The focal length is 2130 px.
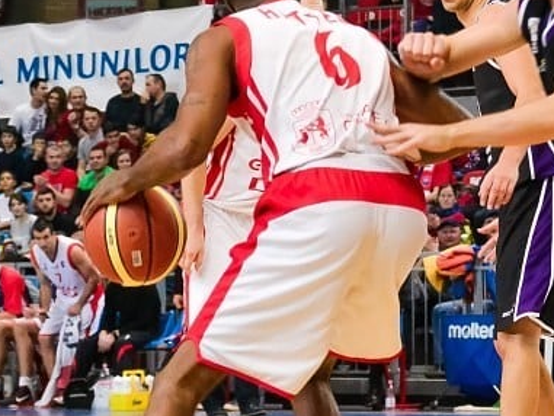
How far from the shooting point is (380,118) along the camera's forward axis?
5.37 meters

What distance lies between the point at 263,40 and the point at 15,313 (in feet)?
47.2

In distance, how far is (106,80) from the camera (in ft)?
81.5

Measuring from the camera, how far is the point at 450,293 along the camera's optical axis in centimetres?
1835

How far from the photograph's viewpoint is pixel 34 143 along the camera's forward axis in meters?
22.7

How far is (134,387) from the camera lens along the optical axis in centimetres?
1764

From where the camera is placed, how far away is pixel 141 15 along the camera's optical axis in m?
24.8

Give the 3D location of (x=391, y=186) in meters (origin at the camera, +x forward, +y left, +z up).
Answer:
(5.31, -0.29, 0.05)

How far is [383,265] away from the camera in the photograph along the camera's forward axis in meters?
5.28

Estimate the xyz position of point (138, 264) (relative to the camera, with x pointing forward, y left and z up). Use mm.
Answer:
(5666, 368, -149)

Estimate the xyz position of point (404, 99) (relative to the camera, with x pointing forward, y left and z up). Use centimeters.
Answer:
(549, -33, 28)

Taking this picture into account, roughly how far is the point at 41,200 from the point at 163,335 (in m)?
2.31

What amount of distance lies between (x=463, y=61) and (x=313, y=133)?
500mm

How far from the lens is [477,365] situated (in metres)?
17.4

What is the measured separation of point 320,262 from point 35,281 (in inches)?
592

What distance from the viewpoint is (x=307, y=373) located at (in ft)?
16.8
